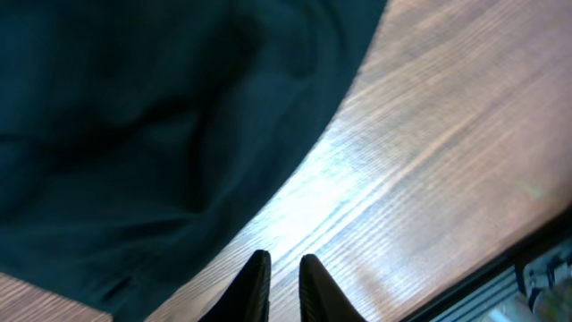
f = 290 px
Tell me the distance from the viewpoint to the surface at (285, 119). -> 7.4 in
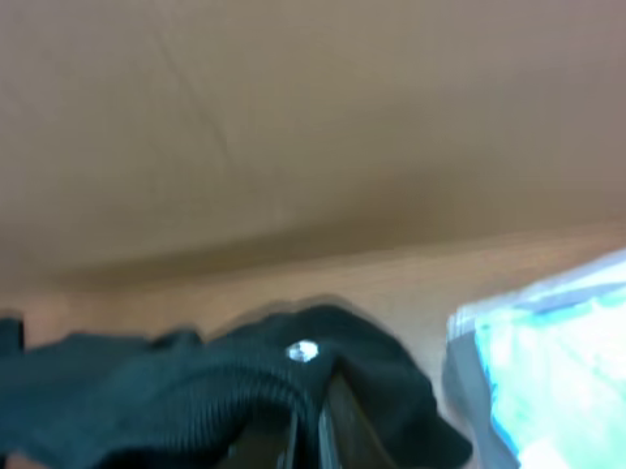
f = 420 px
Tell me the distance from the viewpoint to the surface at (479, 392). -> 16.0 in
